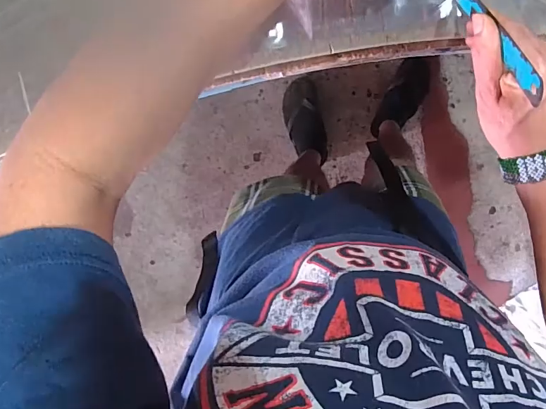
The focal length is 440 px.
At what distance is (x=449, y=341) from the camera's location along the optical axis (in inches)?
9.43

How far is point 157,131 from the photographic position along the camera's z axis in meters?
0.23

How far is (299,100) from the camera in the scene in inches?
46.88

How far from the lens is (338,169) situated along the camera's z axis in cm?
125.7

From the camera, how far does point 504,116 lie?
0.27 metres

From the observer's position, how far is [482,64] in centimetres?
28.0

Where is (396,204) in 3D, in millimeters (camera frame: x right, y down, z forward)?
(151, 0, 518)

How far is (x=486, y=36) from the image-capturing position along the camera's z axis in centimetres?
27.3

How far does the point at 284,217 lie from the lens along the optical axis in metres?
0.50

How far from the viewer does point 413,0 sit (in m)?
0.34
